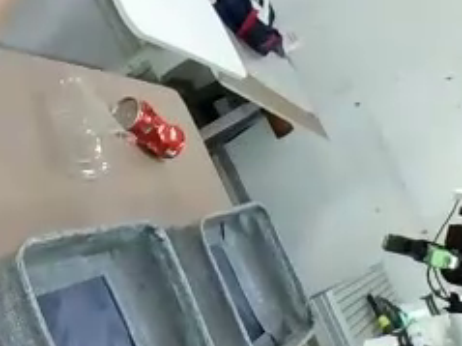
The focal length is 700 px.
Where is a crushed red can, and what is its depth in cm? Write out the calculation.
Pixel: (149, 130)
Edge pixels: (116, 105), (178, 151)
Apparent span = √((178 - 116)² + (151 - 105)²) = 77 px
Physical span ≈ 11.6 cm
Distance from the camera = focal length · physical span / apparent span = 700 · 11.6 / 77 = 105.5 cm
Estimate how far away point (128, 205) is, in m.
0.918
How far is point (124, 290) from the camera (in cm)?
79.9
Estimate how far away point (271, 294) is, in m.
1.118
